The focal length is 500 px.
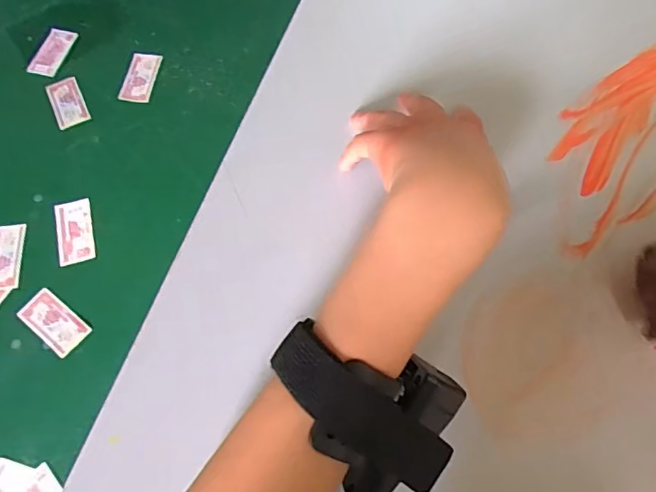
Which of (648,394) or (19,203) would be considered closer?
(648,394)

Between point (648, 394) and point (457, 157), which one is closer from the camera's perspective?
point (457, 157)

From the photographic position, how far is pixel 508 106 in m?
0.345

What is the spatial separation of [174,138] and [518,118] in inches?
39.36

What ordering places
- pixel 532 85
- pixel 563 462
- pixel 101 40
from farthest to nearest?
pixel 101 40, pixel 532 85, pixel 563 462

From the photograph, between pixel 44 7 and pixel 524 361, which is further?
pixel 44 7

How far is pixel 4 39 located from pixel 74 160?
0.402 metres

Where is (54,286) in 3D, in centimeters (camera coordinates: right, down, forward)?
(-58.1, 8.6, 105.1)

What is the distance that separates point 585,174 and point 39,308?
1046mm

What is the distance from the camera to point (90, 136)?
3.923 feet

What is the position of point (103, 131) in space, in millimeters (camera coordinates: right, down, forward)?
(-545, -279, 1202)

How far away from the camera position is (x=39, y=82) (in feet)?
4.030

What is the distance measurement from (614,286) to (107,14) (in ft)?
4.519

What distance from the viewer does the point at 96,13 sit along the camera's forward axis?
1.283m

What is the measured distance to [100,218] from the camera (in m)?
1.115

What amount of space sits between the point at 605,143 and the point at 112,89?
3.910ft

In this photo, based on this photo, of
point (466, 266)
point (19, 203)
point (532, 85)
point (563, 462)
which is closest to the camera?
point (466, 266)

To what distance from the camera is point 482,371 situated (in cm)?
27.6

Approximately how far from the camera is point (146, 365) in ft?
0.945

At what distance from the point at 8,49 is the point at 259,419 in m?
1.427

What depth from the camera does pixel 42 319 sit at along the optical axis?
1008 mm

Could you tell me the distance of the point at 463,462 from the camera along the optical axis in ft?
0.854

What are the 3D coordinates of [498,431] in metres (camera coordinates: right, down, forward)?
(0.092, 0.100, 0.266)
